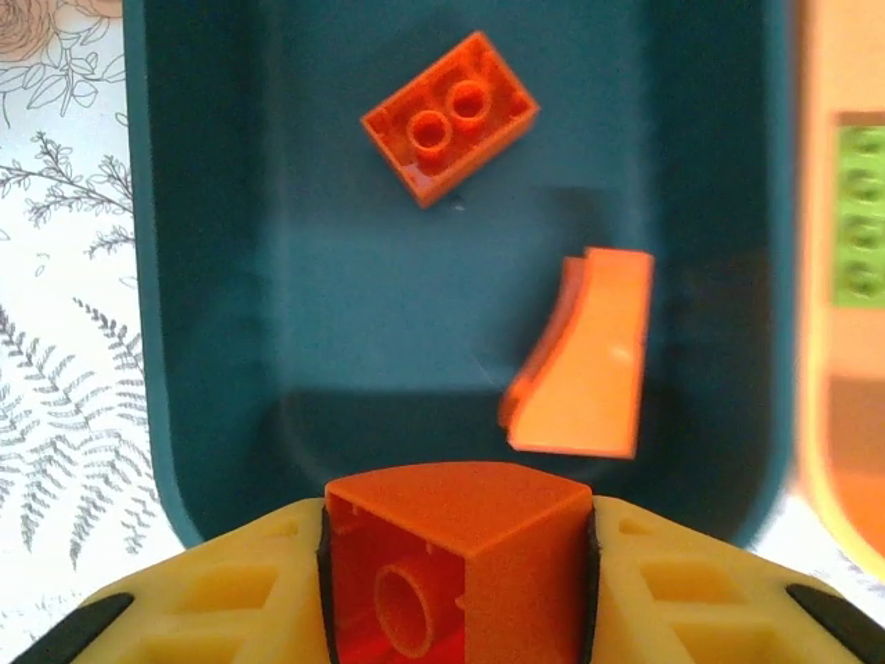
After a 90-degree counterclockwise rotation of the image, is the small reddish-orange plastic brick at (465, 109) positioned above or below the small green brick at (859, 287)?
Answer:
below
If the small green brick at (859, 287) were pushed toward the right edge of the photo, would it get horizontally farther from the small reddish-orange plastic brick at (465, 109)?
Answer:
yes
